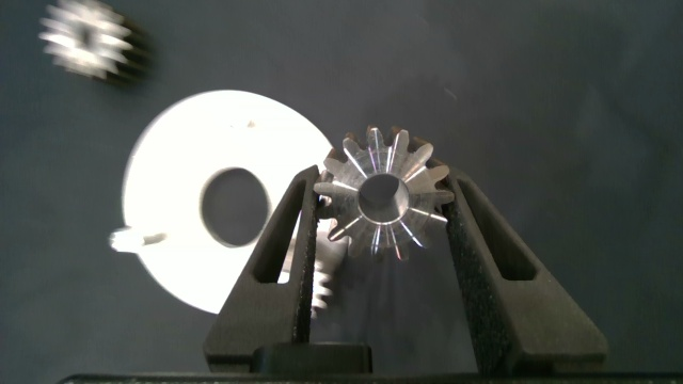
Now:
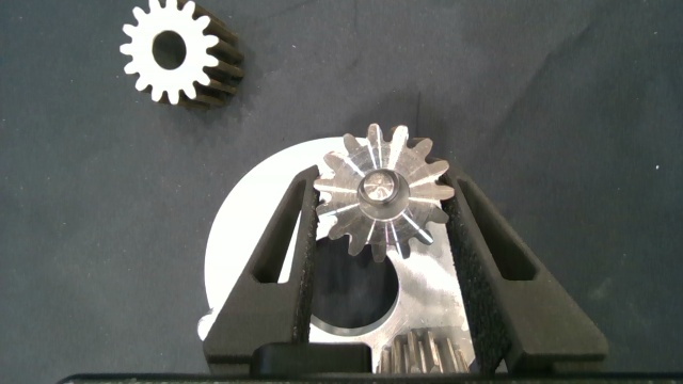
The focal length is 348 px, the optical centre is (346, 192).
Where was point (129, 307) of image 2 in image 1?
[79, 249]
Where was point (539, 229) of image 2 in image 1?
hidden
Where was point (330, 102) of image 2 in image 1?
[217, 72]
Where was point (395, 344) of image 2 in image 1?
hidden
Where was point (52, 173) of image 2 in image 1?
[15, 146]
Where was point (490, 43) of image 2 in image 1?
[324, 18]
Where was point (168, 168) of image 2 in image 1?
[104, 133]
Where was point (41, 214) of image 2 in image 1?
[6, 181]
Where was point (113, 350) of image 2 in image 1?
[68, 287]
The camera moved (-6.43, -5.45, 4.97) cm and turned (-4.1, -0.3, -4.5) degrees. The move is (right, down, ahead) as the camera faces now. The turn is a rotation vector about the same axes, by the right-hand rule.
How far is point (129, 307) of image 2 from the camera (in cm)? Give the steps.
Same point in image 1: (79, 249)
Lens distortion: small
With the camera's turn undone = (79, 249) rotated by (4.1, 0.3, 4.5) degrees = (81, 203)
Shift in y = 203 - 307 = -104 px
Pixels from centre = 203 - 192 = 11 px
Depth = (focal length * move down - pixels from centre * move ahead) / shift = (348 * (-5.45) - 11 * 4.97) / (-104) = (-1896.6 - 54.67) / (-104) = -1951.27 / (-104) = 18.8 cm
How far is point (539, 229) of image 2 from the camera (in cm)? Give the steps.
Same point in image 1: hidden, so can't triangulate
Depth by eye ~ 15.4 cm
